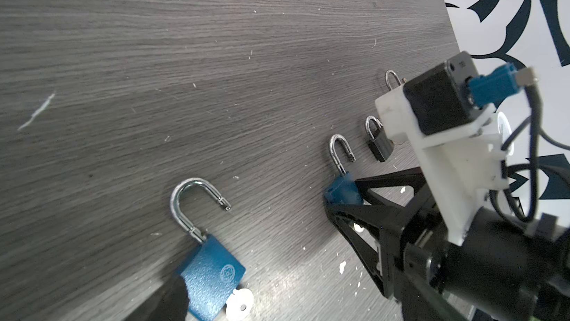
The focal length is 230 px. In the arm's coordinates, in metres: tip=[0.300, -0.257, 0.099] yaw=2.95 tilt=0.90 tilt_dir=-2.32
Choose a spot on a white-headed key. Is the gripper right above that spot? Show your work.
White-headed key: pixel (239, 304)
Spot straight below the gripper: (227, 266)
Error right in the image ≈ 0.013 m
Error up in the image ≈ -0.024 m
Image right, in the arm's axes = (cos(yaw), sin(yaw)) = (cos(2.95), sin(2.95)) = (-0.982, 0.190)
Image up, in the arm's axes = (-sin(yaw), cos(yaw)) = (-0.190, -0.982)
Move = error right × image right + error up × image up = 0.013 × (-0.982, 0.190) + (-0.024) × (-0.190, -0.982) = (-0.008, 0.026) m
New position = tip + move = (0.300, -0.257) + (-0.008, 0.026) = (0.292, -0.231) m
Length of the move = √((-0.008)² + 0.026²) = 0.027 m
Lined up (within 0.02 m)? 0.027 ≥ 0.02, so no
